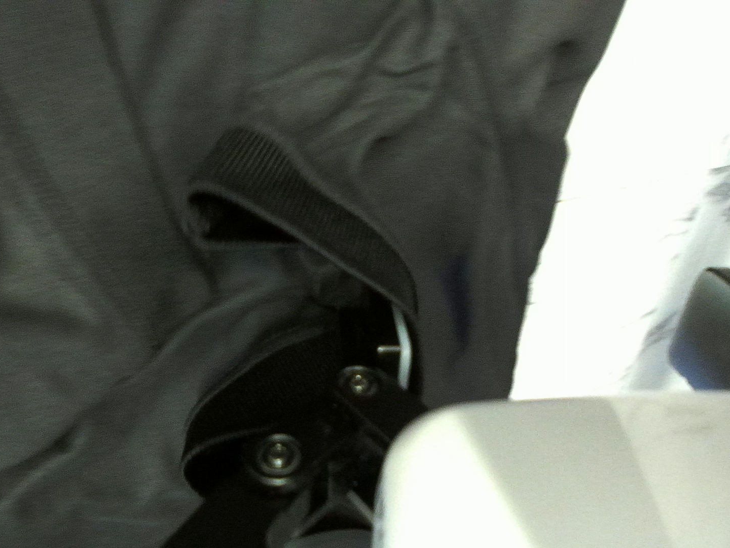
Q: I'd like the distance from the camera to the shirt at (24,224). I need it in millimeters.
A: 128 mm
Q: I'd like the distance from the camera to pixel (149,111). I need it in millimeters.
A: 143 mm
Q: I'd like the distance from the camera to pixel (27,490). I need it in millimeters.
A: 155 mm
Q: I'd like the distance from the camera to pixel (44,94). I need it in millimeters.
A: 124 mm
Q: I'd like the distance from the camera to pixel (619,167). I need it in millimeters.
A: 302 mm
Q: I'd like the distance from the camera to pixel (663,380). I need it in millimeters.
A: 489 mm
